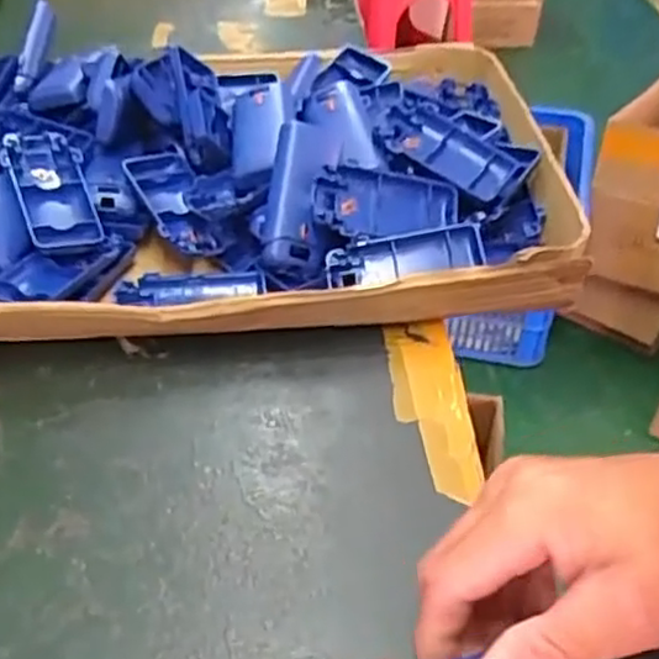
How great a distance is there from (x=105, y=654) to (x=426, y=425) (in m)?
0.20

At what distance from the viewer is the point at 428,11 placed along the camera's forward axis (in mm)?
2401

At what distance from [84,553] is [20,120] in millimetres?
362

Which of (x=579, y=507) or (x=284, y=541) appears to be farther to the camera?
(x=284, y=541)

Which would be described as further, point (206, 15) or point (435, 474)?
point (206, 15)

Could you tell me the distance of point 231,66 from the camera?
710 millimetres

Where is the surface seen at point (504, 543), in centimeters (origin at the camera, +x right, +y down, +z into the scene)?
(6.0, 7.4, 27.5)

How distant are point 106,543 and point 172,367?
123mm

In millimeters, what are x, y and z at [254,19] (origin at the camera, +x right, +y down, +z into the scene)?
(-84, -336, 932)

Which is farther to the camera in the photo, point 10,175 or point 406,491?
point 10,175

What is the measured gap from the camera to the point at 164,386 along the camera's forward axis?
45.9cm

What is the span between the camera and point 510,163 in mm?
566

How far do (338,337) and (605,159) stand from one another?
1.03 meters

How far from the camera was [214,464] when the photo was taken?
417 mm

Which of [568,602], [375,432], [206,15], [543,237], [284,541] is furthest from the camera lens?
[206,15]

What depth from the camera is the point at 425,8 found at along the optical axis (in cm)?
237.7

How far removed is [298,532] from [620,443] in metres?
1.24

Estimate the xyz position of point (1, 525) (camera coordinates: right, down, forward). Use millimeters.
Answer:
(-165, 98, 387)

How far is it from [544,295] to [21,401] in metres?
0.32

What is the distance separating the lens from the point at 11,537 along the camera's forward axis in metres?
0.38

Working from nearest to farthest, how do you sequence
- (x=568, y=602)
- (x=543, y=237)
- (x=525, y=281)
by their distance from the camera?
(x=568, y=602) < (x=525, y=281) < (x=543, y=237)

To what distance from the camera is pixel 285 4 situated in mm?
955

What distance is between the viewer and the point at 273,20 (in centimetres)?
93.2
